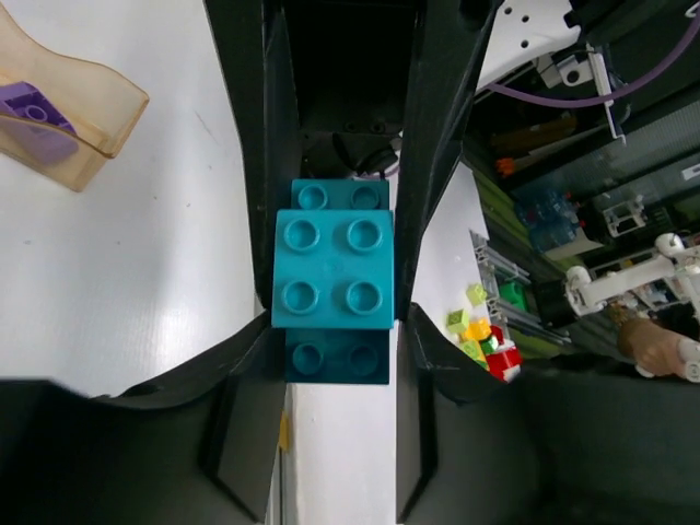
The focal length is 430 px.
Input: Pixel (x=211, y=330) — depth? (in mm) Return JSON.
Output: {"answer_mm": 390}
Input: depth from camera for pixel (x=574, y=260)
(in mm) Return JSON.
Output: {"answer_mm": 4854}
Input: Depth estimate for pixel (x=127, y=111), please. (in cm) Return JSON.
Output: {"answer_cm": 34.9}
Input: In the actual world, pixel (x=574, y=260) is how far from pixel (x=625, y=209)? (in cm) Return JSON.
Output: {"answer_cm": 75.5}
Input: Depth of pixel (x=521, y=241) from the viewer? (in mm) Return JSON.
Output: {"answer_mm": 4094}
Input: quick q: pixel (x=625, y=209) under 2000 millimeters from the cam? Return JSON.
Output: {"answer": false}
